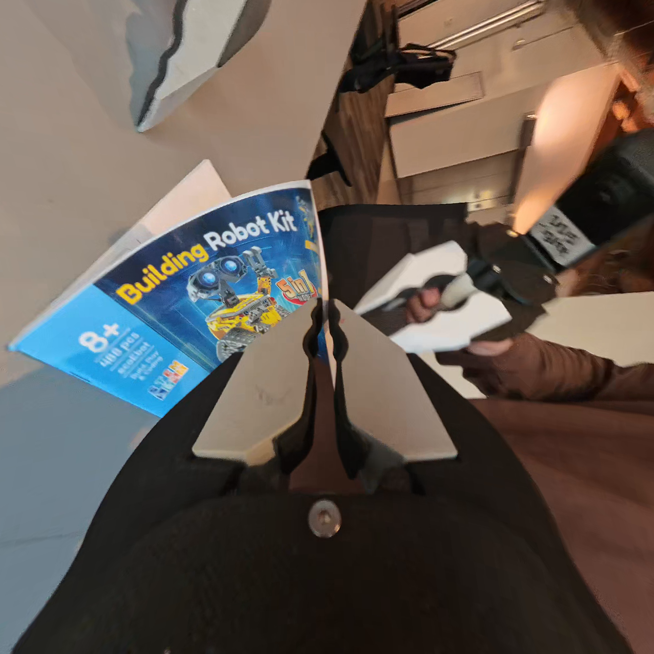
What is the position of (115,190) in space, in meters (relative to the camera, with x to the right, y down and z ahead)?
(-0.128, -0.083, 0.166)

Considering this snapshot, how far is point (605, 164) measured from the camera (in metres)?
0.147

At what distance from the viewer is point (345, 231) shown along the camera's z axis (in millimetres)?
758

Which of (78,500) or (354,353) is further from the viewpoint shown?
(78,500)

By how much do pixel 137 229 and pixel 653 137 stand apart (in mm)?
288

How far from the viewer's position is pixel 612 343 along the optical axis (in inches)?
81.39

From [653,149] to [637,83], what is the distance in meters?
5.080

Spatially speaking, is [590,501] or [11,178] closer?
[11,178]

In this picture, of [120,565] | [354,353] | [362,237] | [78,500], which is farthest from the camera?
[362,237]

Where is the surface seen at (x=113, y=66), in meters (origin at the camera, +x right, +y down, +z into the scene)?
(-0.130, -0.159, 0.168)

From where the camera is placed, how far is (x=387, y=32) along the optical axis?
174.4cm

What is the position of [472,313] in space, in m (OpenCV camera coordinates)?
(0.096, -0.009, 0.180)

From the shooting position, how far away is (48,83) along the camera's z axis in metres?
0.140

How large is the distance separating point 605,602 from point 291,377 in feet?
0.631

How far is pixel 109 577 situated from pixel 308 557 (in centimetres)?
3.1

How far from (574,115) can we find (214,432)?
21.073 feet

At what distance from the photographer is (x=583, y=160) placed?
4568 millimetres

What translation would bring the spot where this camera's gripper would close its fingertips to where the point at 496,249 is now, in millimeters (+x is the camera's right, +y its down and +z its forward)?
(127, -43, 52)

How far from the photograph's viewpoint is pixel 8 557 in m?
0.122

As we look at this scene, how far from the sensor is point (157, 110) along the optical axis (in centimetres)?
17.2

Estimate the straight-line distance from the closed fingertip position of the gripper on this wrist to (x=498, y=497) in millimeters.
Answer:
114

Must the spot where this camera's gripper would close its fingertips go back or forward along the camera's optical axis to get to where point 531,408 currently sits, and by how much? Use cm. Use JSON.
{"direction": "forward", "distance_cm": 11.5}

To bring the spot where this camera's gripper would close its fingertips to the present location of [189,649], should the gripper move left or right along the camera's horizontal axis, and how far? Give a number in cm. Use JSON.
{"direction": "left", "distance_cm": 1.8}

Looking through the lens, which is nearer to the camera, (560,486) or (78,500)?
(78,500)

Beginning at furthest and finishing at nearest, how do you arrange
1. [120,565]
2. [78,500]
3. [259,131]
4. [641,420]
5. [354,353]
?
[259,131]
[641,420]
[78,500]
[354,353]
[120,565]

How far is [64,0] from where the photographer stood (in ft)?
0.483

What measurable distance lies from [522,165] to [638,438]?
6.487 m
